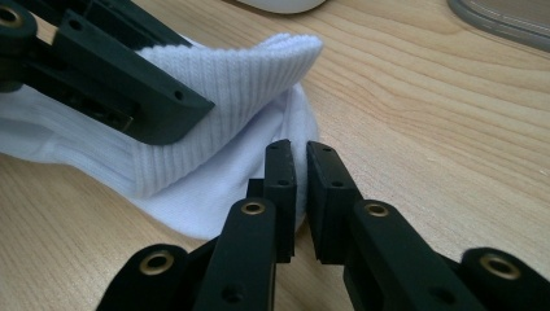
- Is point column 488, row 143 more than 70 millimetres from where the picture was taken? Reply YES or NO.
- YES
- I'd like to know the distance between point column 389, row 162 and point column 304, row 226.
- 50 millimetres
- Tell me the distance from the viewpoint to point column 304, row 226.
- 95 millimetres
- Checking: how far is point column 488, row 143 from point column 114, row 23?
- 151 millimetres
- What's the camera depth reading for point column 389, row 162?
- 119 millimetres
